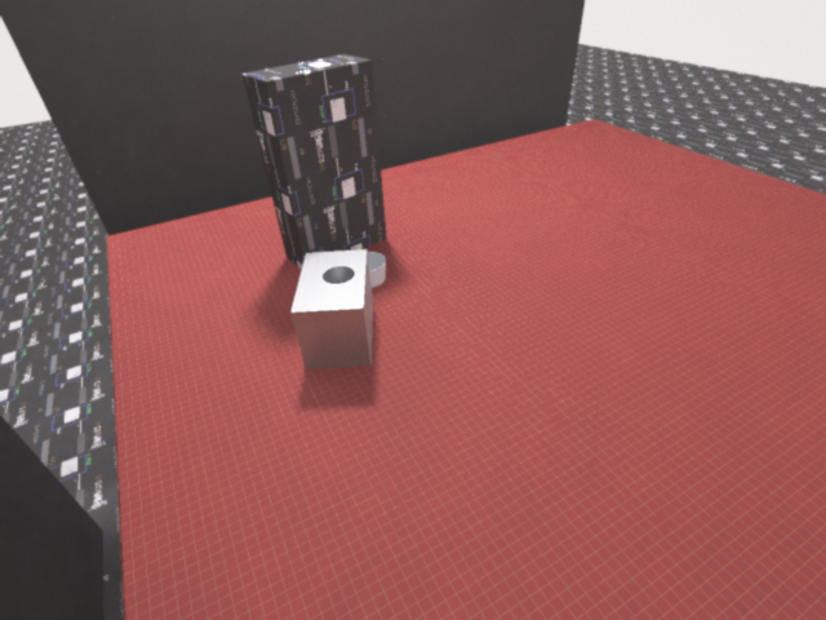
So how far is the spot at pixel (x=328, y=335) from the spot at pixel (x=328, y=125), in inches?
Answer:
10.2
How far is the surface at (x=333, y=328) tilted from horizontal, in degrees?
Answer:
90
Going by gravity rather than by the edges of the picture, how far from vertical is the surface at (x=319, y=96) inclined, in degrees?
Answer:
0
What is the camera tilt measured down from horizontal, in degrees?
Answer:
38
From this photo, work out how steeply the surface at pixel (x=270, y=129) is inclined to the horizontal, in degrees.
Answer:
89
